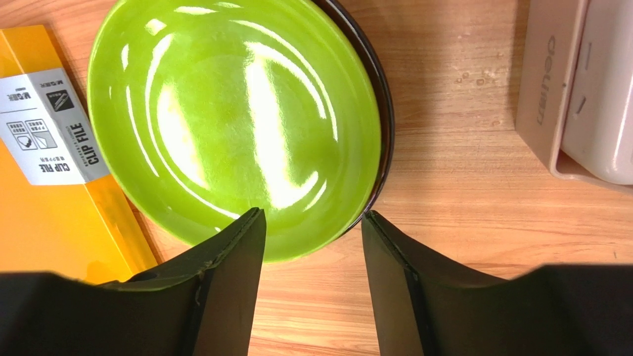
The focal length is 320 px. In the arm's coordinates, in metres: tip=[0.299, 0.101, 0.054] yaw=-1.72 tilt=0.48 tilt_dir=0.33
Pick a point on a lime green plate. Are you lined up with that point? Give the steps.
Lime green plate: pixel (234, 108)
Spot straight below the gripper: (321, 190)
Offset right in the image: about -0.047 m
Offset up in the image: about 0.042 m
Image right, in the arm's axes = (cos(yaw), sin(yaw)) = (cos(-1.72), sin(-1.72)) = (-0.149, -0.989)
Image up, in the arm's axes = (-sin(yaw), cos(yaw)) = (0.989, -0.149)
Move = offset right * image right + offset up * image up = -0.047 * (-0.149, -0.989) + 0.042 * (0.989, -0.149) = (0.049, 0.040) m
New position = tip + move = (0.299, 0.101) + (0.049, 0.040) = (0.348, 0.141) m
Distance to move = sqrt(0.049^2 + 0.040^2) = 0.063 m
Lined up (within 0.02 m)? 0.063 >= 0.02, so no
